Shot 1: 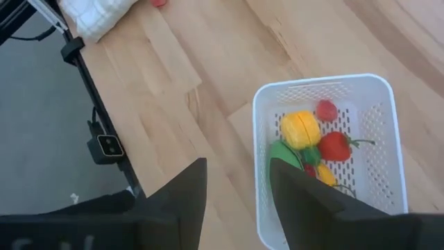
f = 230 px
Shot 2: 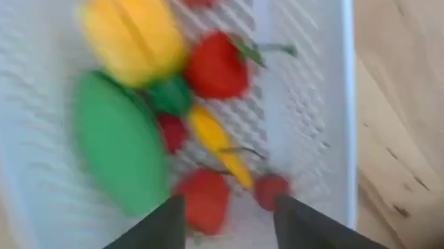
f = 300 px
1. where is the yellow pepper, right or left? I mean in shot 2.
Left.
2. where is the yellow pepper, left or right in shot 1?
Right.
